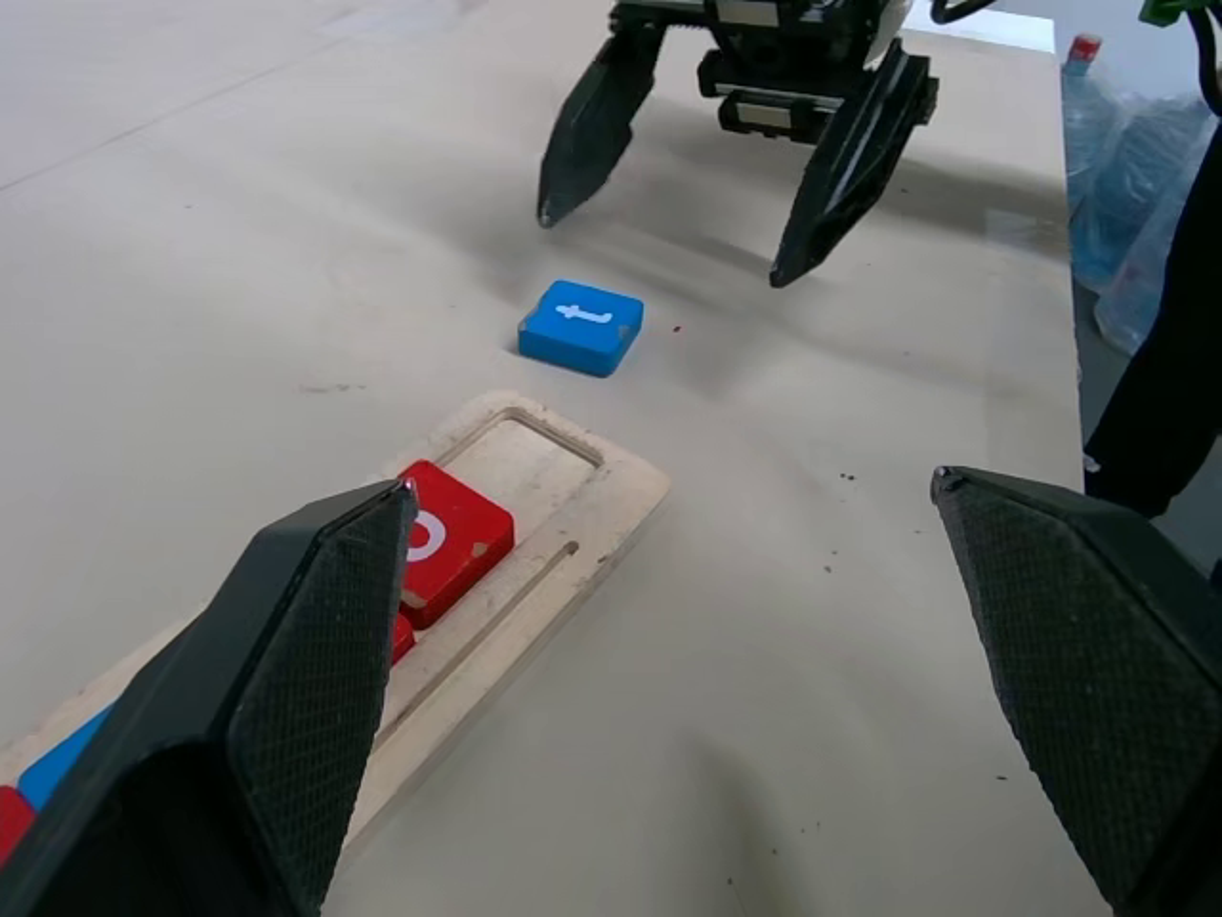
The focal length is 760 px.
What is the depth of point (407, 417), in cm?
20.8
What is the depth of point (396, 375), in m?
0.221
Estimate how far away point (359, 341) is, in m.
0.232
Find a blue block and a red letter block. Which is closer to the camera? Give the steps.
Blue block: at (583, 325), depth ≈ 22.9 cm
Red letter block: at (461, 539), depth ≈ 16.6 cm
Comparison: 16.6 < 22.9
Closer to the camera: red letter block
